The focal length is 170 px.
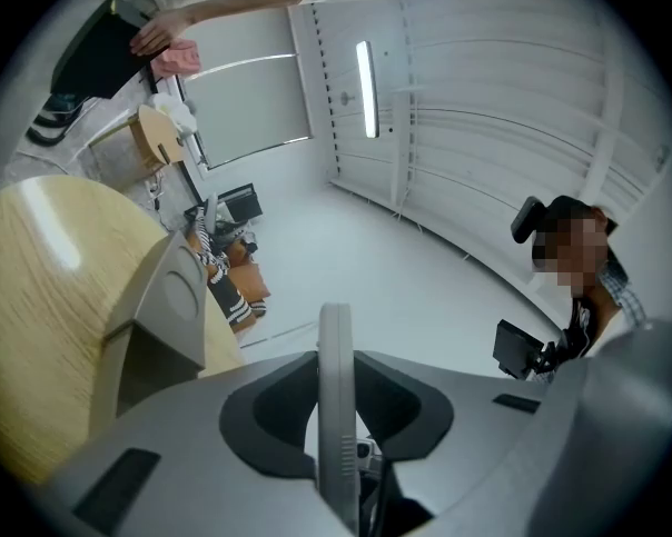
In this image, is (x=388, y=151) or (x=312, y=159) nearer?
(x=388, y=151)

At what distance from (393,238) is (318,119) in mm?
2881

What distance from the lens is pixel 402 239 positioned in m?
1.999

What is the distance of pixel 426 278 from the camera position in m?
1.554

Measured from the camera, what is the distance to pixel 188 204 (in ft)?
6.655

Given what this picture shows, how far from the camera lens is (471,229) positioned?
1607 mm

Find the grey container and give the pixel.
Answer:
(165, 315)

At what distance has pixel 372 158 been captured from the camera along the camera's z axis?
246.9 centimetres

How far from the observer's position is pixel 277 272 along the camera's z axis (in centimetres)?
183.1

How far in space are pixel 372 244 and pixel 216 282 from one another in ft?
5.422

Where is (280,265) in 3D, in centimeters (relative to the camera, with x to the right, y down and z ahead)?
(-64.9, -4.0, 192.2)

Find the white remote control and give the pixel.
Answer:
(335, 341)

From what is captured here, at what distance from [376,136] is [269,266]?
6.758 feet

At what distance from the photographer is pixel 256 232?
252.1 centimetres

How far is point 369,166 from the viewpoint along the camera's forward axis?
261.4cm

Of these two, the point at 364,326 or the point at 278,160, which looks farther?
the point at 278,160

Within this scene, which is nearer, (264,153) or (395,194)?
(395,194)

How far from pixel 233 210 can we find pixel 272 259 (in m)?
1.213

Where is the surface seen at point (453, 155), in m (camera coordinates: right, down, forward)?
(1.254, -1.215, 1.384)

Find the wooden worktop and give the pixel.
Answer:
(37, 319)
